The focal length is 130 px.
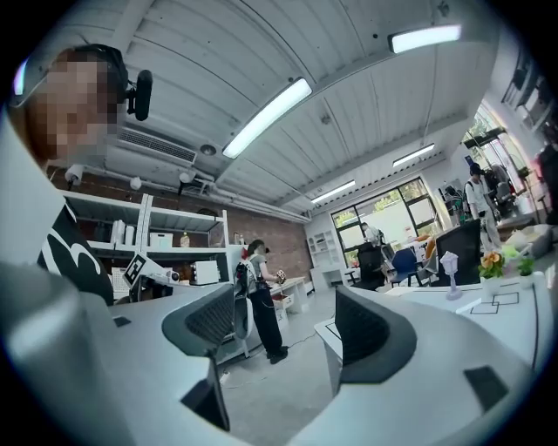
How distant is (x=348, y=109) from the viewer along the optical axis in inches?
56.56

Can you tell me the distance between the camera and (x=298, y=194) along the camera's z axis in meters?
3.37

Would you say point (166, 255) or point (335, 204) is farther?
point (335, 204)

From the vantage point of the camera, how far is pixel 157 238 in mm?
1056

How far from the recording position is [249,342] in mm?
1492

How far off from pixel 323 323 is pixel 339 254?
13.097 ft

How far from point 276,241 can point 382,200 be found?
368.8 centimetres

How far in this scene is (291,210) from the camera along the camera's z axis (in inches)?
180.81

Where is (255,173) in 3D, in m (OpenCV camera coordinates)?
(-0.465, -0.983, 2.486)

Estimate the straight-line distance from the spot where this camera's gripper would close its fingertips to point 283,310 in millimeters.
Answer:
2491

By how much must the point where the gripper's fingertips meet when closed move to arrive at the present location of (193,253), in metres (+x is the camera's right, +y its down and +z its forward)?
(-0.996, 0.300, 1.249)

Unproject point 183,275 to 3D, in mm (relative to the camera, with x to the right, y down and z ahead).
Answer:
(-1117, 608, 1281)

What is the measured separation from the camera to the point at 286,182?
299.9cm

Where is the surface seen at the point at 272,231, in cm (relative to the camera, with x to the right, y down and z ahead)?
(-19.3, 21.4, 361.4)

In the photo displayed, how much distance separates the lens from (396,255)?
1773 millimetres

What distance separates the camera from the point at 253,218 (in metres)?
3.19

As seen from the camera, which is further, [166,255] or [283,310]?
[283,310]

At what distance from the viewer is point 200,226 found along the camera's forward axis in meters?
1.78

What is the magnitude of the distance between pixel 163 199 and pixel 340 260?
4.76 meters

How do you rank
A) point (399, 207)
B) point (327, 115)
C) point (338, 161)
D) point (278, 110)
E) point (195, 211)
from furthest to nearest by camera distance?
1. point (399, 207)
2. point (338, 161)
3. point (195, 211)
4. point (327, 115)
5. point (278, 110)

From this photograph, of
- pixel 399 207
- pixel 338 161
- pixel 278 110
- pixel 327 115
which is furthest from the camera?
pixel 399 207

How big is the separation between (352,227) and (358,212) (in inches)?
21.86

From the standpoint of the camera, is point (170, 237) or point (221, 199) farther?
point (221, 199)

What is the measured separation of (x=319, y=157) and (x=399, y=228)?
3.36 metres

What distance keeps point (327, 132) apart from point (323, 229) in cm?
338.0

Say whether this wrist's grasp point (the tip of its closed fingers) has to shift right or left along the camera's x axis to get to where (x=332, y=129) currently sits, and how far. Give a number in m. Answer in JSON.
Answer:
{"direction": "right", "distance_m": 0.866}

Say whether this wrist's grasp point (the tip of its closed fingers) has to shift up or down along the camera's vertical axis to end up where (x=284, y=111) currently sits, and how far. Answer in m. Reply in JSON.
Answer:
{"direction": "up", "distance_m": 1.191}
